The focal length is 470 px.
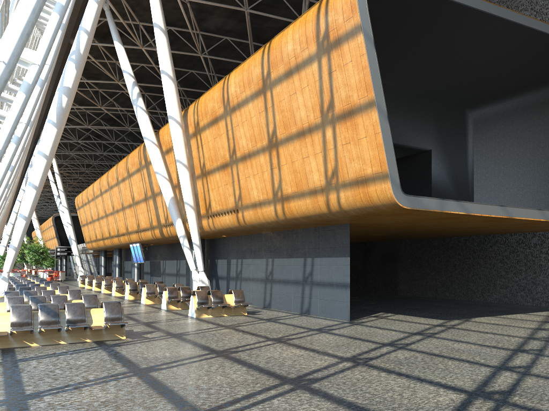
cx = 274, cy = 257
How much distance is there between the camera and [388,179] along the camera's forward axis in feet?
34.6

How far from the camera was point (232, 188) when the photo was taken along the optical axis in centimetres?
1695

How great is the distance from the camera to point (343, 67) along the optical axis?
35.8 feet

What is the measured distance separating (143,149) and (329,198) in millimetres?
14939

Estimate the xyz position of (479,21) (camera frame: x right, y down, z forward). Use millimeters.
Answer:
(5578, -6419, 12856)

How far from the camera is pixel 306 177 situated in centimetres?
1311

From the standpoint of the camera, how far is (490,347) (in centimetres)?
1003

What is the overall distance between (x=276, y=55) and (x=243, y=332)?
298 inches

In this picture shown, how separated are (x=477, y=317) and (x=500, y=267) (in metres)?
7.21

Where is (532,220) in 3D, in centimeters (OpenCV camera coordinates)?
(742, -104, 1361)

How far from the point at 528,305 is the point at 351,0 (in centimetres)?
1586

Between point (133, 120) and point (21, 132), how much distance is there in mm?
48061

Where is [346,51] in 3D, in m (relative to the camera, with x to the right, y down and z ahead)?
(1.62, -4.67, 10.70)

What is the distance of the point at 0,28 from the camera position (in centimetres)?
907

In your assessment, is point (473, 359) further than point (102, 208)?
No

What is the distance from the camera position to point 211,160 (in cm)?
1787

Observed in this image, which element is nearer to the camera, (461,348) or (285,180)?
(461,348)

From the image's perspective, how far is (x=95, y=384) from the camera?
6.90 metres

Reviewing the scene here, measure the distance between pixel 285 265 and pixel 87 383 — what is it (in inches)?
450

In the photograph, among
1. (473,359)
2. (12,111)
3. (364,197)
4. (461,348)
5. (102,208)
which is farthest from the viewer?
(102,208)

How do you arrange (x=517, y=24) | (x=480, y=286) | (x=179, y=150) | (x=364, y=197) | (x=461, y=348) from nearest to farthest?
(x=461, y=348) < (x=364, y=197) < (x=517, y=24) < (x=179, y=150) < (x=480, y=286)

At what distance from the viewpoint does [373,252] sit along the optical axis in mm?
28996
